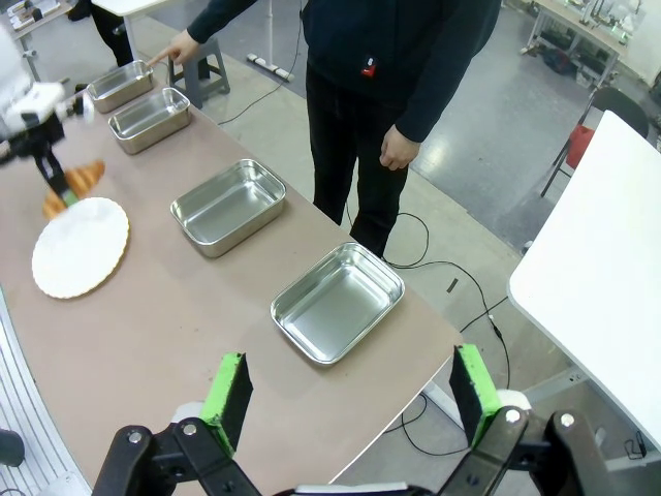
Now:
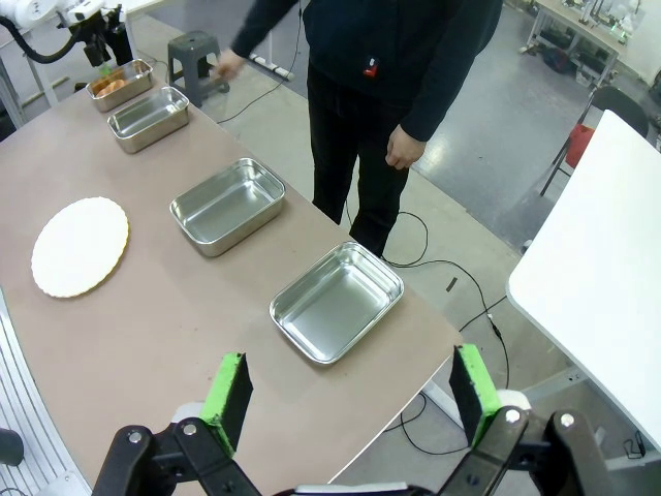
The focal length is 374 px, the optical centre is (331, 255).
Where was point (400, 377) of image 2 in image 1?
[400, 378]
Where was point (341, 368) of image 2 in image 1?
[342, 368]
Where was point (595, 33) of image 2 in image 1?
[595, 34]
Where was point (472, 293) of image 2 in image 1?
[473, 294]
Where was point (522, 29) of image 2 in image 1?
[522, 30]
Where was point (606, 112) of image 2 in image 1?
[607, 112]
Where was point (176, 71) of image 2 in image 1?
[176, 73]
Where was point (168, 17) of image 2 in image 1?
[169, 18]
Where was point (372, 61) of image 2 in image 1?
[370, 61]
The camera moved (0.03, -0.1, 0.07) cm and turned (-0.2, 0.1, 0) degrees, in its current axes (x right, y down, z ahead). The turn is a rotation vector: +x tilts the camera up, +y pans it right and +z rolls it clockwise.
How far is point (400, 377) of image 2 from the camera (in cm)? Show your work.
Match in image 1: (400, 378)
Lens distortion: small
Without the rotation = (400, 378) rotated by (0.2, -0.1, 0) degrees = (399, 377)
Shift in x = 399 - 400 = -1 px, too small to triangulate
Depth: about 53.3 cm
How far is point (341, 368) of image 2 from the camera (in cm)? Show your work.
Match in image 1: (342, 368)
Lens distortion: small
Without the rotation = (342, 368) rotated by (0.2, -0.1, 0) degrees = (341, 367)
Shift in y = 367 - 368 = -1 px, too small to triangulate
Depth: about 53.5 cm
